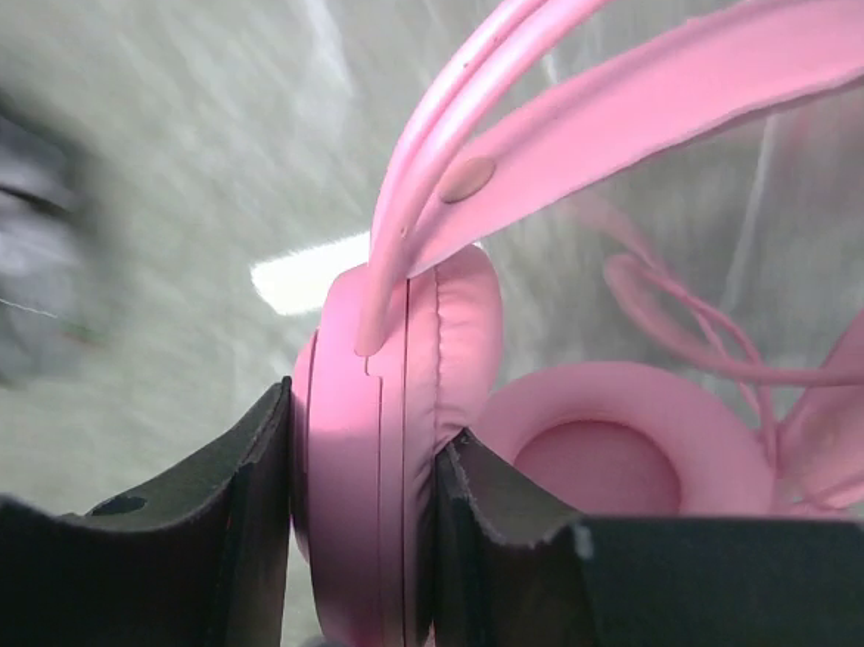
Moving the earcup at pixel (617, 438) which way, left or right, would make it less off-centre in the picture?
Left.
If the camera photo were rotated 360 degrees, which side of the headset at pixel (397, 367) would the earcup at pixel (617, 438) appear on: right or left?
Right.
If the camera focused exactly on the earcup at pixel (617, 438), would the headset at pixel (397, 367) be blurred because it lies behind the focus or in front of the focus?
In front of the focus.
